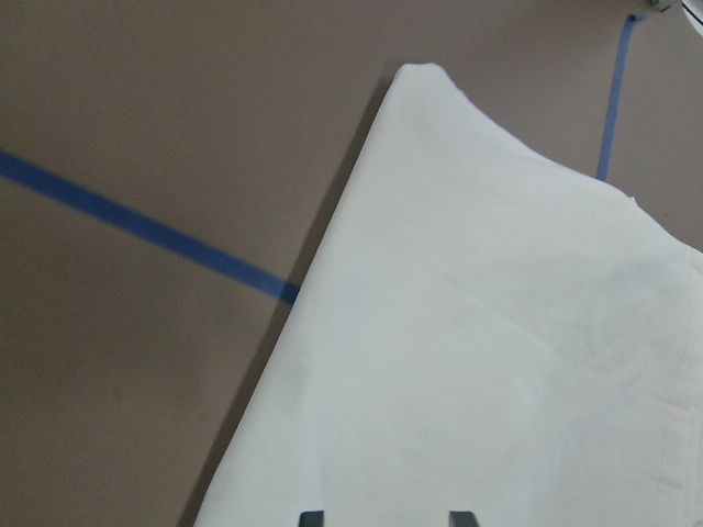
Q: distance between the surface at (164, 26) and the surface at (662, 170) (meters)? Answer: Around 0.374 m, point to point.
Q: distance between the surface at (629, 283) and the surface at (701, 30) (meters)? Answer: Around 0.296 m, point to point.
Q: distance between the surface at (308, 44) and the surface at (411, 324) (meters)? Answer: Around 0.160 m, point to point.
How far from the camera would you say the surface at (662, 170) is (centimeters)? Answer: Approximately 40.3 cm.
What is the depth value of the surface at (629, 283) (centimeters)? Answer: About 35.7 cm.
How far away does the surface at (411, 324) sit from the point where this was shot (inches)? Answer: The camera is 10.6 in from the surface at (411, 324).
